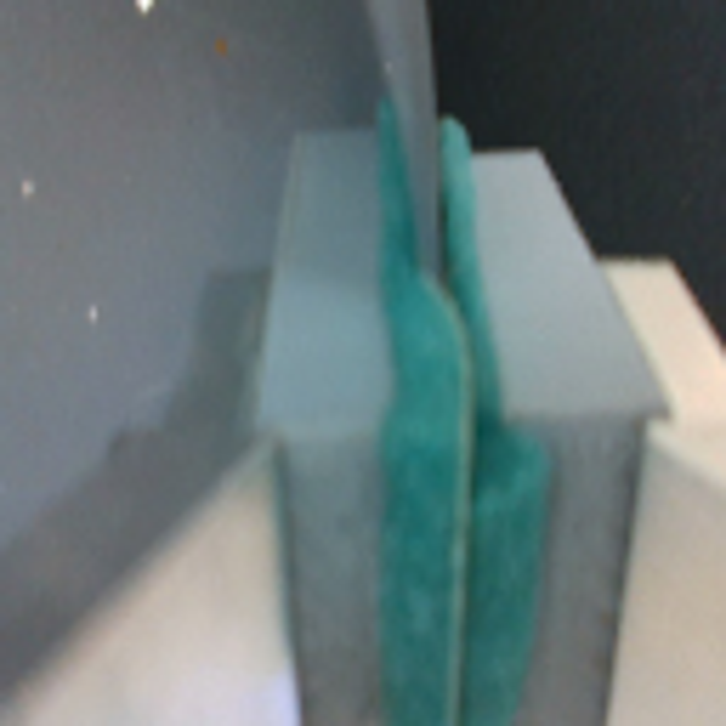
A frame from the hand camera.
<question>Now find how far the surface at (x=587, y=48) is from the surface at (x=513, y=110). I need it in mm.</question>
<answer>Somewhere around 21 mm.</answer>
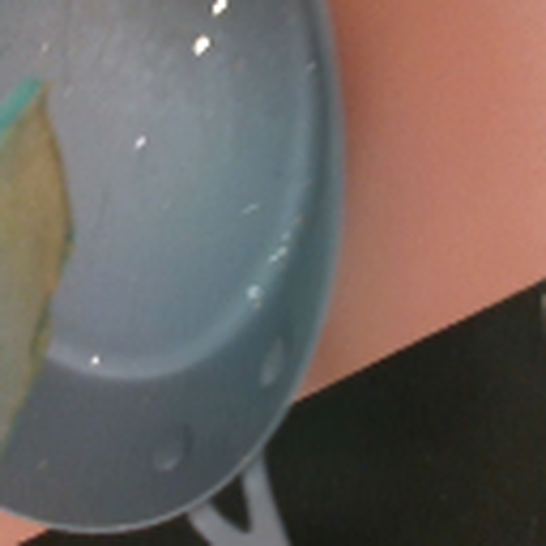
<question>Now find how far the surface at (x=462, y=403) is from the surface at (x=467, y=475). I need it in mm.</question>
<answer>Somewhere around 27 mm.</answer>
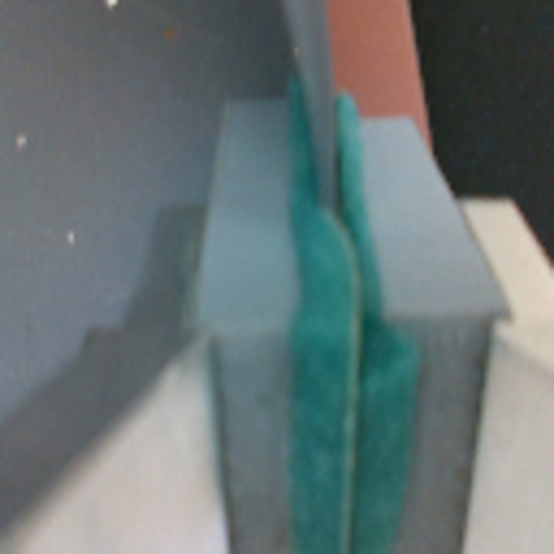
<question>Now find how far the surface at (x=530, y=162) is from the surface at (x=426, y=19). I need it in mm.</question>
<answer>Somewhere around 53 mm.</answer>
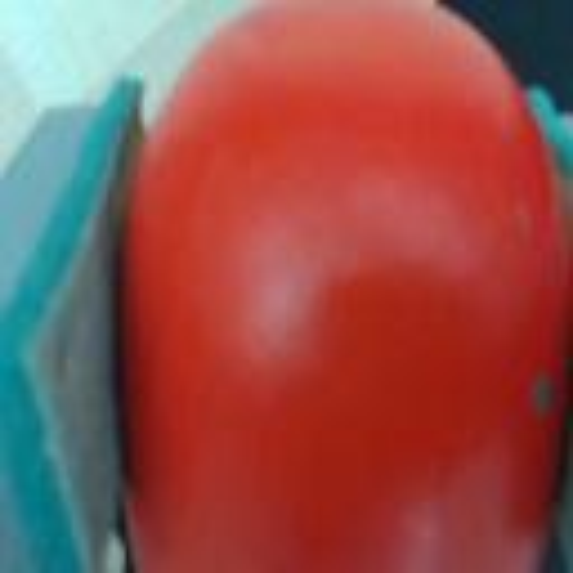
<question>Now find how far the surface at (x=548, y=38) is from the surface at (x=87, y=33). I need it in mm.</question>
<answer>Somewhere around 171 mm.</answer>
